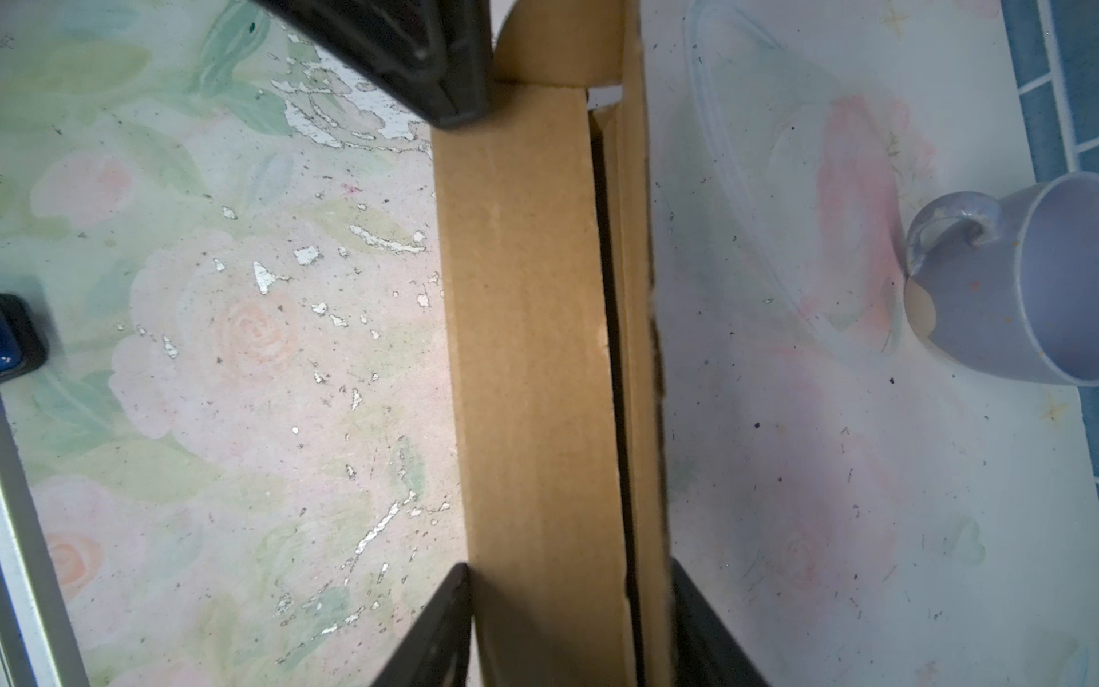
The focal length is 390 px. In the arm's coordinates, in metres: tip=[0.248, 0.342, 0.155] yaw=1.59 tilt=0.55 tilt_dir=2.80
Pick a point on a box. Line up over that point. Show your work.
Box: at (544, 173)
Spot straight below the gripper: (555, 581)
Gap right in the picture ≈ -0.003 m
Gap up in the picture ≈ 0.092 m
Picture right, in the arm's axes = (cos(yaw), sin(yaw)) = (cos(1.59), sin(1.59)) = (-0.019, 1.000)
Picture up, in the arm's axes = (-sin(yaw), cos(yaw)) = (-1.000, -0.019)
Move = gap right × picture right + gap up × picture up = -0.003 × (-0.019, 1.000) + 0.092 × (-1.000, -0.019) = (-0.092, -0.005) m
New position = tip + move = (0.248, 0.342) + (-0.092, -0.005) = (0.156, 0.337) m
Length of the move = √((-0.092)² + (-0.005)²) = 0.092 m
Lined up already (within 0.02 m)? 0.092 ≥ 0.02, so no
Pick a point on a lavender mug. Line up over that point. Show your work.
Lavender mug: at (1001, 289)
Spot straight below the gripper: (555, 581)
Gap right in the picture ≈ 0.278 m
Gap up in the picture ≈ 0.094 m
Picture right, in the arm's axes = (cos(yaw), sin(yaw)) = (cos(1.59), sin(1.59)) = (-0.019, 1.000)
Picture up, in the arm's axes = (-sin(yaw), cos(yaw)) = (-1.000, -0.019)
Move = gap right × picture right + gap up × picture up = 0.278 × (-0.019, 1.000) + 0.094 × (-1.000, -0.019) = (-0.099, 0.276) m
New position = tip + move = (0.248, 0.342) + (-0.099, 0.276) = (0.149, 0.618) m
Length of the move = √((-0.099)² + 0.276²) = 0.293 m
Lined up already (within 0.02 m)? 0.293 ≥ 0.02, so no
